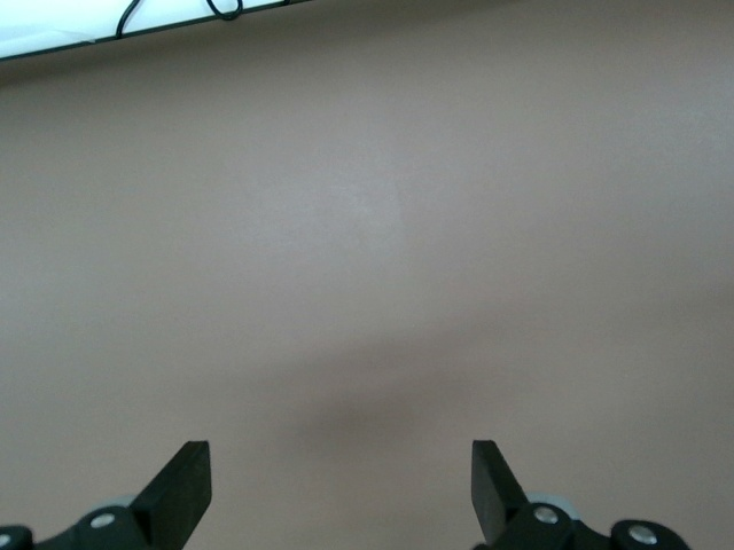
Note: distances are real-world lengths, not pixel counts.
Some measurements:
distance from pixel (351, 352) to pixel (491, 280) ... 8.1 inches
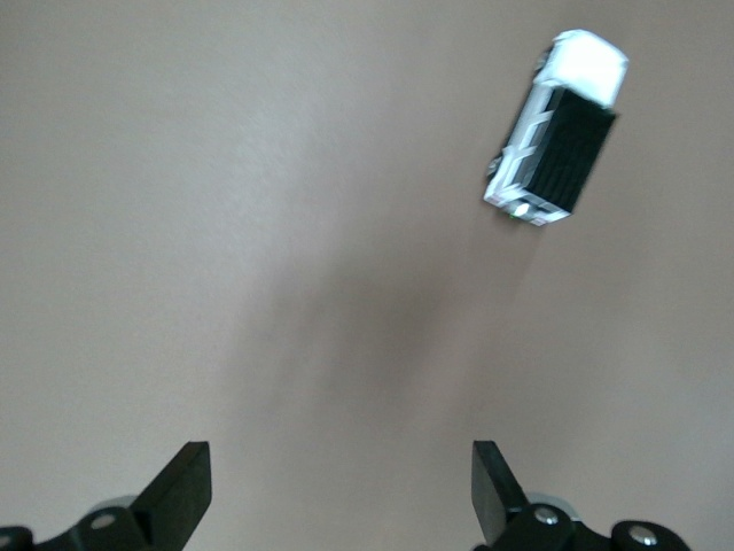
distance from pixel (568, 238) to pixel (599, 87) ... 4.1 inches
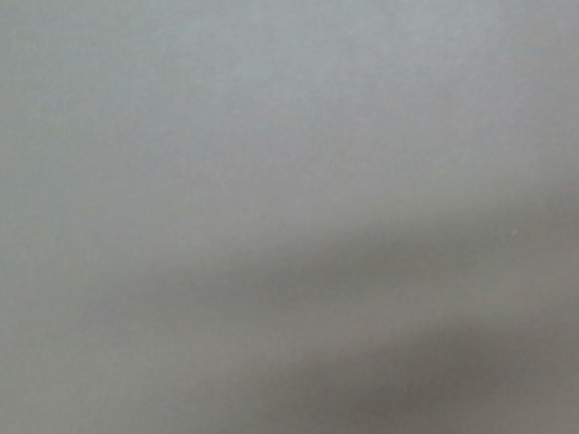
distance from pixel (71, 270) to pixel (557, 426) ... 11.1 inches
